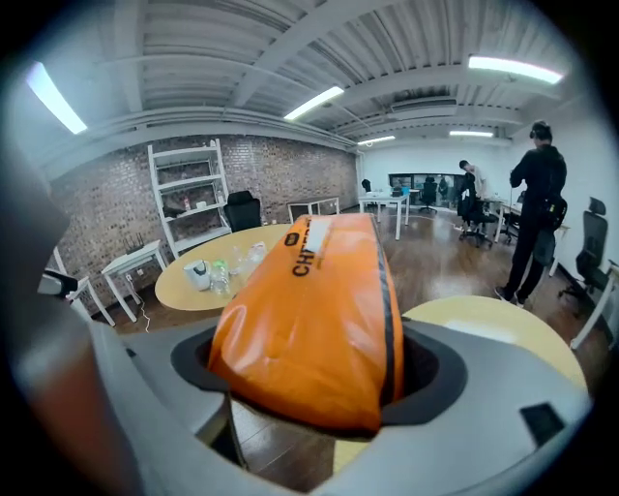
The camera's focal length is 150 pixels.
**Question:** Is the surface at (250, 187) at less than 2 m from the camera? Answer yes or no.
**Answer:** no

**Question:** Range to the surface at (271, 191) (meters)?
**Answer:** 3.23

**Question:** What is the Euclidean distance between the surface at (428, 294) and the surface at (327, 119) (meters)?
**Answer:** 4.51

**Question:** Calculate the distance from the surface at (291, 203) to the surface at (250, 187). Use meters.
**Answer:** 1.00

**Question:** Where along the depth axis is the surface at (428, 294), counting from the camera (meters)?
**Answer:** 1.15

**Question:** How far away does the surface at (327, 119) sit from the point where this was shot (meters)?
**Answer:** 3.29

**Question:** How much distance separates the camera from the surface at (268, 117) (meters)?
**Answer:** 2.30

